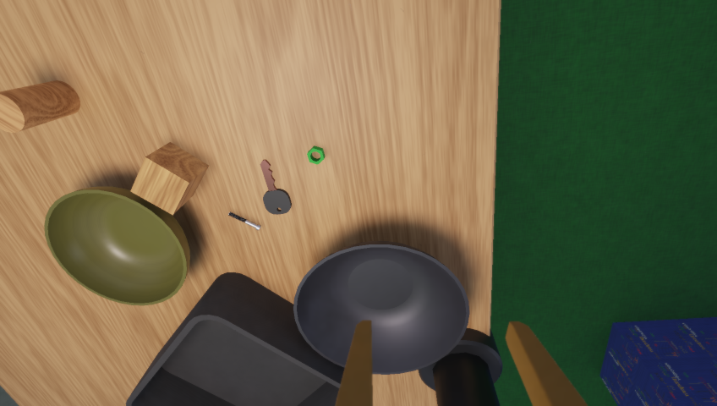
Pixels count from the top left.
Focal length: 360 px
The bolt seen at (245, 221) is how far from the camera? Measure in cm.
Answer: approx. 33.3 cm
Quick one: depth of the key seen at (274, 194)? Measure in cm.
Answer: approx. 31.8 cm
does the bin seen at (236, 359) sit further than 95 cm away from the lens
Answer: no
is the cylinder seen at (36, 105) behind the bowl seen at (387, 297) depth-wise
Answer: no
